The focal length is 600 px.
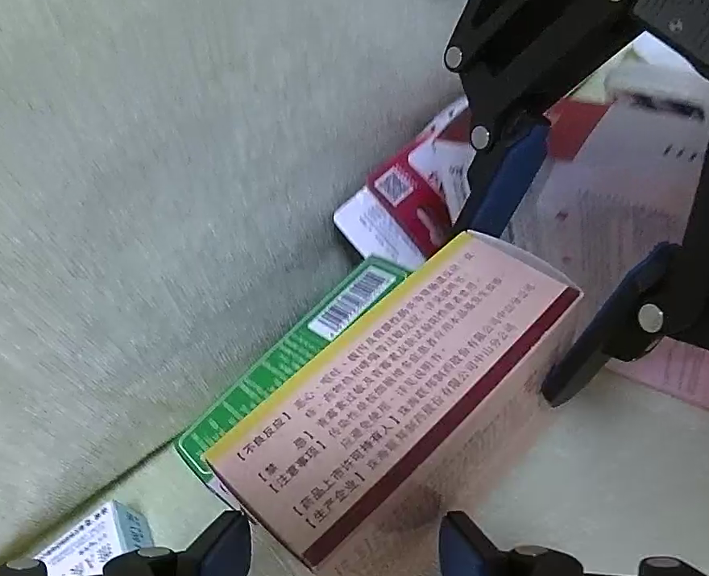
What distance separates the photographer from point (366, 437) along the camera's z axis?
0.430 ft

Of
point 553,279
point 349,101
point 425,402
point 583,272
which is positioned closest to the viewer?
point 425,402

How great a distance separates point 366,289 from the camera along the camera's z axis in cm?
23.8

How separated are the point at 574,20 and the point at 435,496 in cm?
13.2

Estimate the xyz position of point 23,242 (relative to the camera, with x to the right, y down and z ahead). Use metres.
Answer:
(-0.115, -0.020, 0.190)

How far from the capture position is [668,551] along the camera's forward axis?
18.0 cm

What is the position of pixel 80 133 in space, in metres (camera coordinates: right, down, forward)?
(-0.092, -0.056, 0.189)

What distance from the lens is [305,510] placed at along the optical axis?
0.391ft

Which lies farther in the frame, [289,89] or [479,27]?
[289,89]

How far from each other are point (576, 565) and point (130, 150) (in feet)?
0.621

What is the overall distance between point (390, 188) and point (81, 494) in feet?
0.661

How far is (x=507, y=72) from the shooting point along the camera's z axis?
6.70 inches

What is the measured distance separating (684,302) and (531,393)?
0.166 ft

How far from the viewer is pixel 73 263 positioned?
0.206 metres

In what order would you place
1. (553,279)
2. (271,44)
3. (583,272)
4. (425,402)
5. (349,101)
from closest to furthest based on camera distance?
(425,402) < (553,279) < (583,272) < (271,44) < (349,101)

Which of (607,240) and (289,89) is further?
(289,89)

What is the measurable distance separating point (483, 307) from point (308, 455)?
62 millimetres

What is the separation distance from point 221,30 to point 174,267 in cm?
9.5

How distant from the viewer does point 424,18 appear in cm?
26.2

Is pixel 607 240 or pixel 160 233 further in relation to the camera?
pixel 160 233

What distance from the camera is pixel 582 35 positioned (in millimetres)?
146

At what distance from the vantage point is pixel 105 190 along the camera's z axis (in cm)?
20.3

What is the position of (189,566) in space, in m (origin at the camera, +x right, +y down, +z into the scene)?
(-0.030, 0.049, 0.098)
